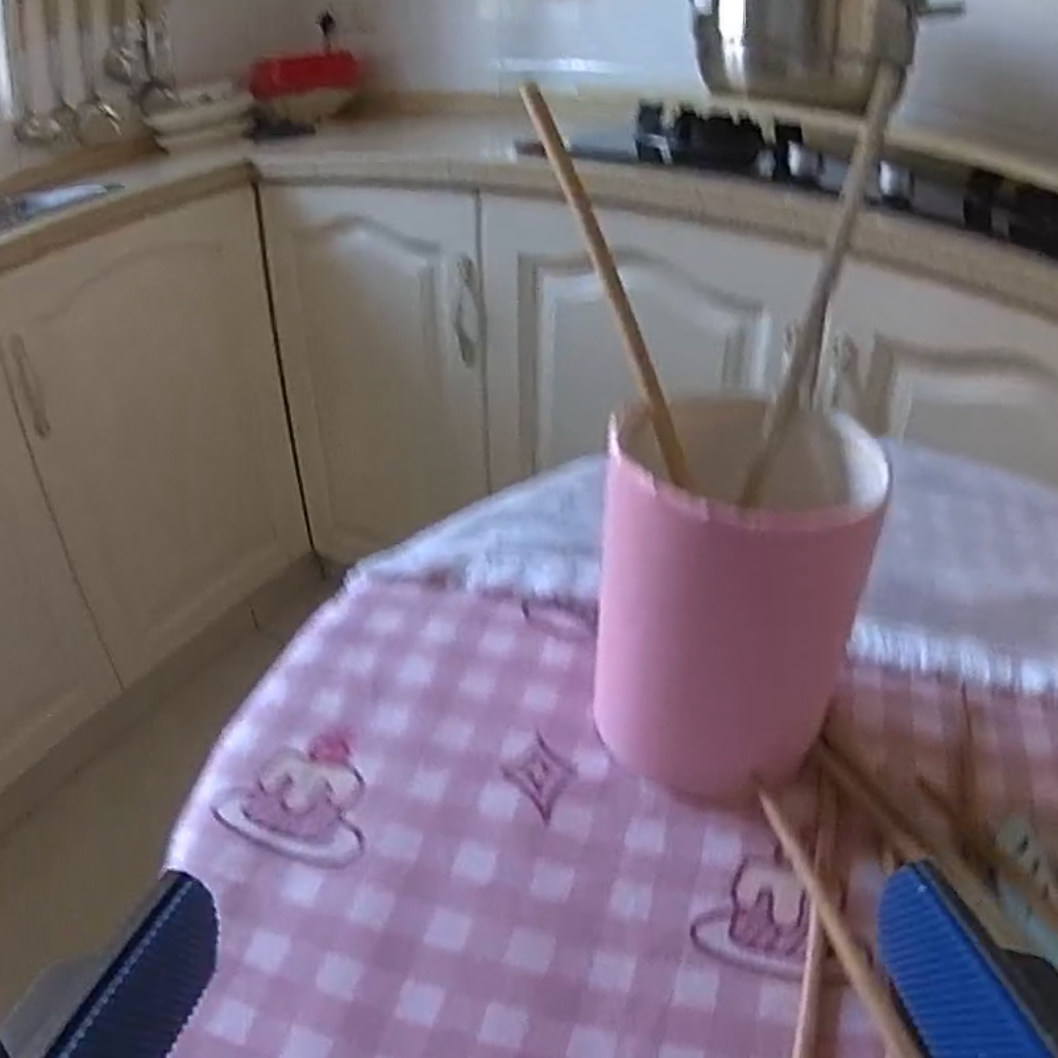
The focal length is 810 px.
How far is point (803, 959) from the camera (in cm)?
21.5
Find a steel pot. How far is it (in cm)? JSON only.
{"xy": [797, 4], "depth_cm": 66.1}
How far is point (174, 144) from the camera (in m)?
1.186
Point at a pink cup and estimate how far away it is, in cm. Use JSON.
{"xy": [723, 623], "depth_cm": 21.3}
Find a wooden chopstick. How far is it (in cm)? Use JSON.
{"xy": [629, 332], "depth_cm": 23.2}
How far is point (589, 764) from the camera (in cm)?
27.1
